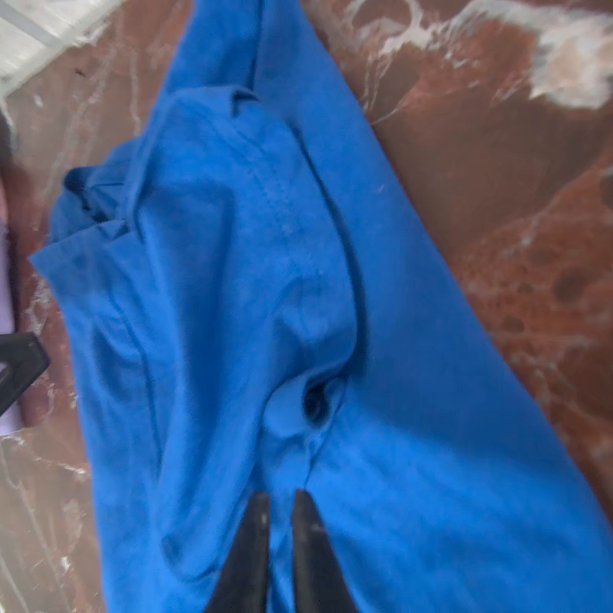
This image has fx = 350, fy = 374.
Up or down in my own frame, to aim at the blue cloth located at (283, 352)? Reply in plain English. -> Up, in its own frame.
My fingers vs the blue cloth located at (283, 352): how far apart, left to right? Reply in plain English. -> Should be 0.4 cm to the right.
Quick check: fingertips to the blue cloth located at (283, 352), along the approach axis, how far? Reply in plain English. -> About 4.3 cm.
